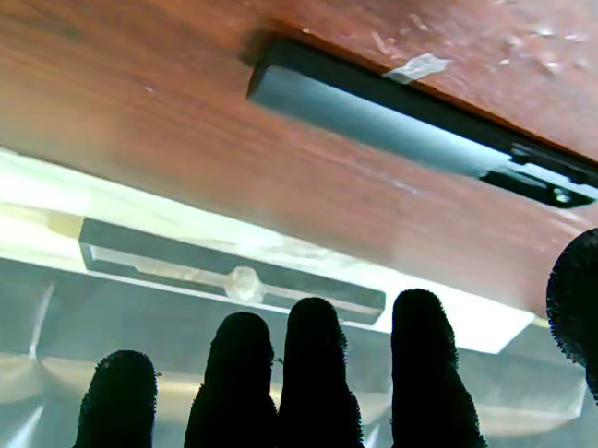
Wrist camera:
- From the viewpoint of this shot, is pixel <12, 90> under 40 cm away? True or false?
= True
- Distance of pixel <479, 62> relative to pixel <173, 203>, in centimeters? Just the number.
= 41.4
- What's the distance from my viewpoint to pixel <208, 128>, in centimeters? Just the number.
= 27.4
